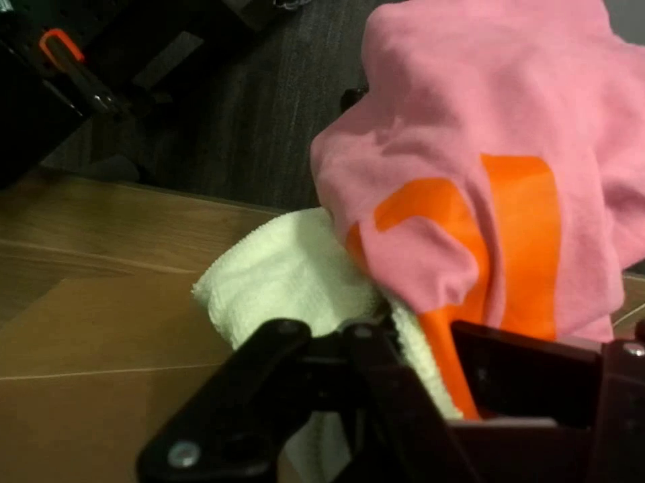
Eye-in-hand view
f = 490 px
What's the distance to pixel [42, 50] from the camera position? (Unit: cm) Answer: Its depth is about 51.7 cm.
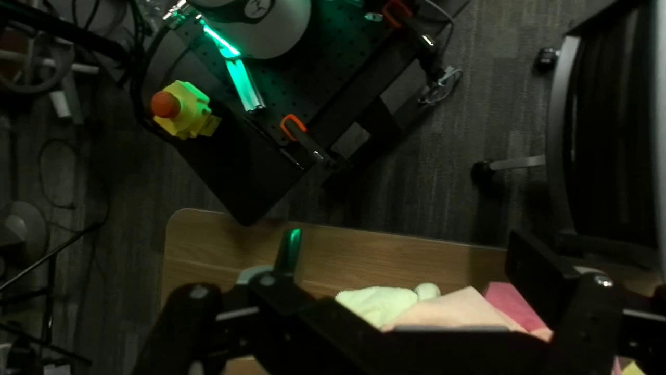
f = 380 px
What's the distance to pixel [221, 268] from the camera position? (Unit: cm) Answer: Its depth is about 75.5 cm.
